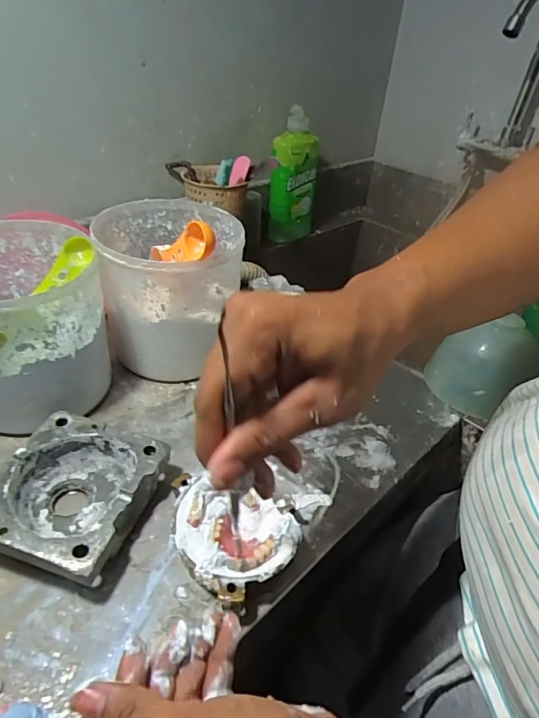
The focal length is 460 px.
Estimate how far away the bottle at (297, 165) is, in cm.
81.7
